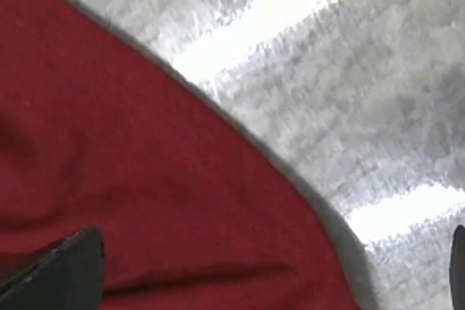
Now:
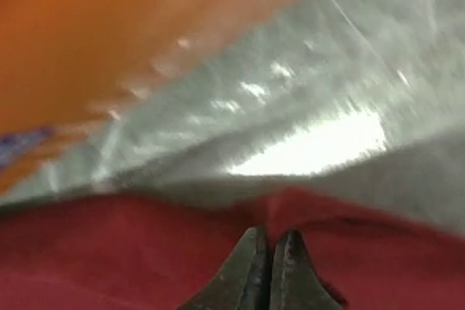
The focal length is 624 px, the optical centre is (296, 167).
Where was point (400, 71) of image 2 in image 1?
out of view
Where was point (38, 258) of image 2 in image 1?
out of view
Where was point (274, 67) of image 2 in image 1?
out of view
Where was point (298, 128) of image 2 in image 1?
out of view
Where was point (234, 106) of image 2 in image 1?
out of view
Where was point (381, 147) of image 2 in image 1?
out of view
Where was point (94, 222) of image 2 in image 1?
out of view
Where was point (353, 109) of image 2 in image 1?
out of view
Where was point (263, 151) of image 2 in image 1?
out of view
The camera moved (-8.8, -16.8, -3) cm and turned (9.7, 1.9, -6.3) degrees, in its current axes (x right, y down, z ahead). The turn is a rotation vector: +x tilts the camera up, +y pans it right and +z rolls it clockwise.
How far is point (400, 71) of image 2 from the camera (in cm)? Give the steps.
In image 1: out of view, so can't triangulate
Depth by eye ~ 21.1 cm
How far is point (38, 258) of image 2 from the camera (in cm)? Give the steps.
In image 1: out of view, so can't triangulate
Depth by eye ~ 27.7 cm
